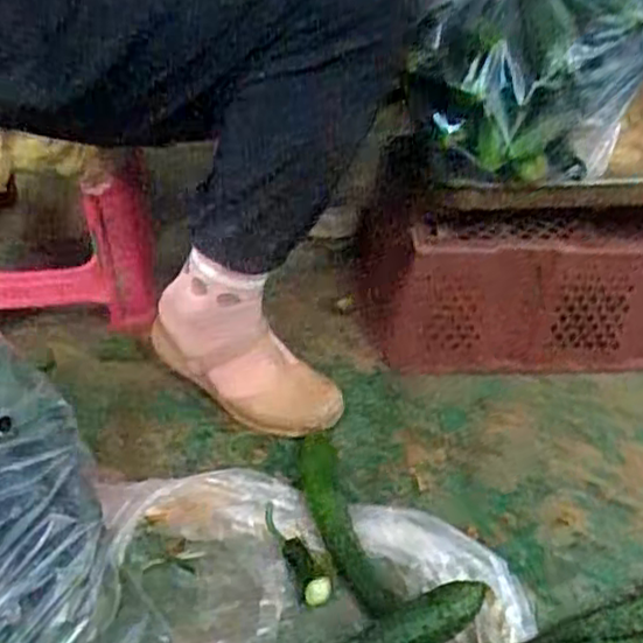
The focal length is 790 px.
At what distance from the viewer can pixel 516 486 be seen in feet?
2.531

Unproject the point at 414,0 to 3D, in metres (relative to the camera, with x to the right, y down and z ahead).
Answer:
(0.097, -0.332, 0.825)

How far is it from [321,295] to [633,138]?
413 mm

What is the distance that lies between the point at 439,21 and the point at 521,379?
40.7 centimetres

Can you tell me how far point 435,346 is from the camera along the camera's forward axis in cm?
93.7

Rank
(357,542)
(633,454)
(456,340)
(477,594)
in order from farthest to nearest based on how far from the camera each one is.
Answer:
(456,340)
(633,454)
(357,542)
(477,594)

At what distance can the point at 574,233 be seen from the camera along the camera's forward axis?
34.05 inches

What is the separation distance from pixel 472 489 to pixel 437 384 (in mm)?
171

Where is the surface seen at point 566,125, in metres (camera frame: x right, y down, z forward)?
(0.239, -0.191, 0.770)

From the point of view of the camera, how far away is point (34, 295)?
3.150 ft

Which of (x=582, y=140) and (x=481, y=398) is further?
(x=481, y=398)

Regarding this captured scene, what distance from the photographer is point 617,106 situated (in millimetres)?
763

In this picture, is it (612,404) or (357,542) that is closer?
(357,542)

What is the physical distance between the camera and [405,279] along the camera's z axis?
0.924 meters

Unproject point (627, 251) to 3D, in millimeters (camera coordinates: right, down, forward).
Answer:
(339, -78, 873)

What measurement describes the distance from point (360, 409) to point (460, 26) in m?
0.406

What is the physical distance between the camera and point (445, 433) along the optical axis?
2.723ft

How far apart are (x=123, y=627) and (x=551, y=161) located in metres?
0.590

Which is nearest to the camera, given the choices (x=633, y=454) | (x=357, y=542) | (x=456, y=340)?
(x=357, y=542)

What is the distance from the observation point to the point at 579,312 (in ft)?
2.970

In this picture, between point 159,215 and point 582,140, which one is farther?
point 159,215

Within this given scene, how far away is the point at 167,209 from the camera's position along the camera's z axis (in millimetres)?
944

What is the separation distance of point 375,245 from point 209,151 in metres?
0.273
